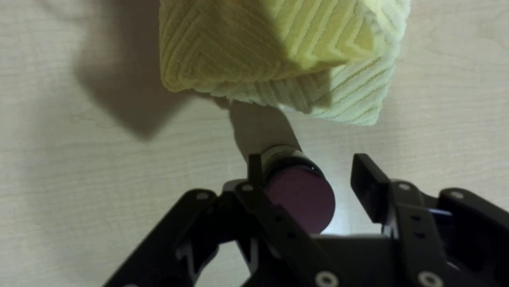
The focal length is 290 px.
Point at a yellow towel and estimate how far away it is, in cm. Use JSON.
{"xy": [297, 55], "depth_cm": 19.1}
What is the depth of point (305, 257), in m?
0.076
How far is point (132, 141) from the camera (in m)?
0.248
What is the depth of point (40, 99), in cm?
24.0
